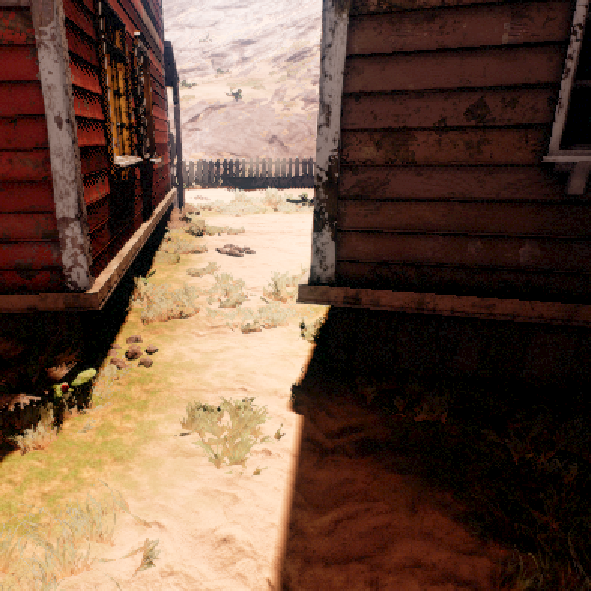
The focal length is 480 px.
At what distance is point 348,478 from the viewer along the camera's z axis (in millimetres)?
2682

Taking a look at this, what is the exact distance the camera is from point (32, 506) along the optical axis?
212 centimetres

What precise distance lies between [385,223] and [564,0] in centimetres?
146

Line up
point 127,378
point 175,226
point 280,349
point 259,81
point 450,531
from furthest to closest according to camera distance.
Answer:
1. point 259,81
2. point 175,226
3. point 280,349
4. point 127,378
5. point 450,531

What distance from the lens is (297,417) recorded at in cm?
319

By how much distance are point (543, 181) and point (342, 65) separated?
1395 millimetres

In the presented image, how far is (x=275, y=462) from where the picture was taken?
2.78 meters

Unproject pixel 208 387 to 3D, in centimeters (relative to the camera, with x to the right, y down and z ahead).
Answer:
(-67, 69, 354)

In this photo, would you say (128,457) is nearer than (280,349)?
Yes

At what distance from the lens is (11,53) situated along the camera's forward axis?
298 cm

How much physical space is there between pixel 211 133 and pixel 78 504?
816 inches

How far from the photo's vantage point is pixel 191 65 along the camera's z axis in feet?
118

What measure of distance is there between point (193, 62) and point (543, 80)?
38.5m

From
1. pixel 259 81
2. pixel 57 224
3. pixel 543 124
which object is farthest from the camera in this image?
pixel 259 81

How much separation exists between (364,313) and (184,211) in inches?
268

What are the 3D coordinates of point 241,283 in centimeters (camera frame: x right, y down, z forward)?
(-73, -15, 618)

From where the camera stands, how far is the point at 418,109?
3110mm

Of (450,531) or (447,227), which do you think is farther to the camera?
(447,227)

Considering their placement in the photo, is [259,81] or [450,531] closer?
[450,531]

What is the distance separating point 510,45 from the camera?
294 cm

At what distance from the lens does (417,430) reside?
10.3 feet

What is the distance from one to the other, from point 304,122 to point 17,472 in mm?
22418

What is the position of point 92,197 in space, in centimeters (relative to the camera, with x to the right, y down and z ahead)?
(-166, -79, 375)
